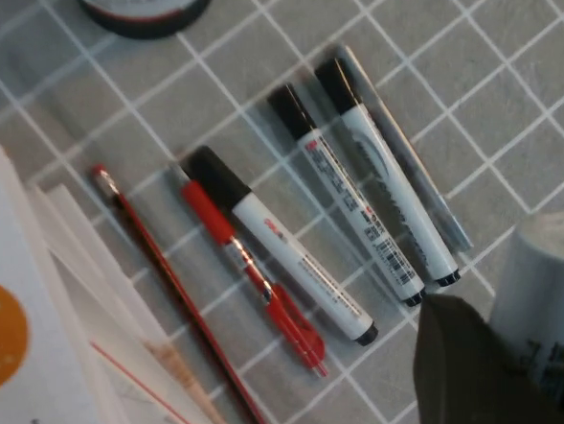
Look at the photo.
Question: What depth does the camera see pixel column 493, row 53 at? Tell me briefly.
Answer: Roughly 349 mm from the viewpoint.

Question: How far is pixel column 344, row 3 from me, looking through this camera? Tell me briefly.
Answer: Roughly 344 mm.

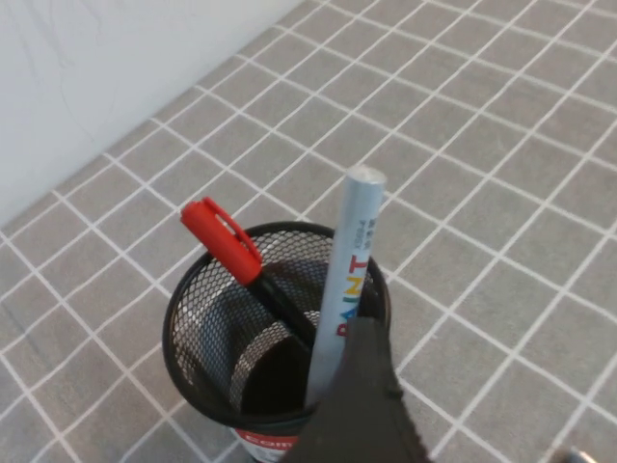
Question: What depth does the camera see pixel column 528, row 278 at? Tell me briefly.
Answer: Roughly 330 mm from the viewpoint.

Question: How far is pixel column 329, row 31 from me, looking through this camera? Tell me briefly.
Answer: Roughly 518 mm.

